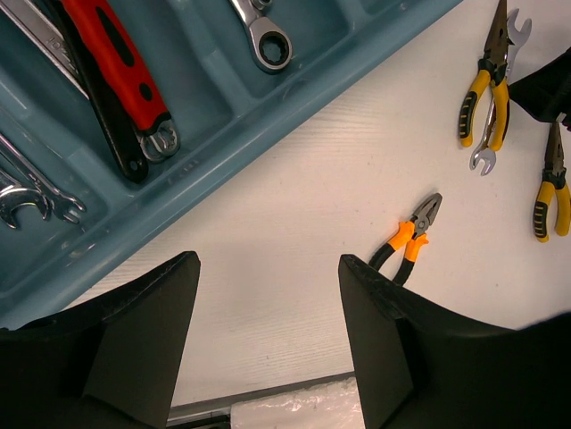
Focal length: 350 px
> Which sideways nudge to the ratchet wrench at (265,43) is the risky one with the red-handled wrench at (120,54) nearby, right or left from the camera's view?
left
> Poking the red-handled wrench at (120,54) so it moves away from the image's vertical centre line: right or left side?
right
